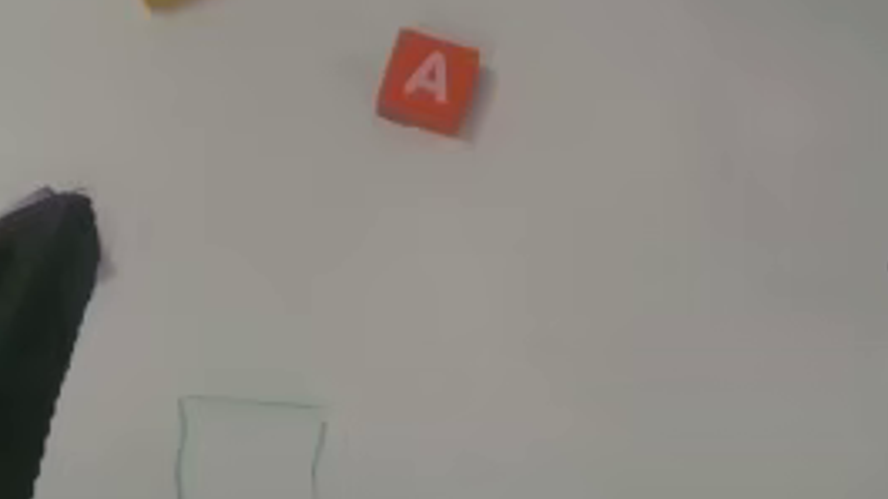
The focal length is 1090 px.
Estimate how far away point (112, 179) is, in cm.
39.5
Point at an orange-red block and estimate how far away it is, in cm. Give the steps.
Position in the image: (430, 78)
Edges: (385, 70), (475, 98)
Apparent size = √((475 - 385)² + (98 - 70)²) = 94 px
True size ≈ 3.4 cm
Distance = focal length · true size / apparent size = 1090 · 3.4 / 94 = 39.4 cm
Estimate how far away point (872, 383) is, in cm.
38.6
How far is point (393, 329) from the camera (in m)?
0.387
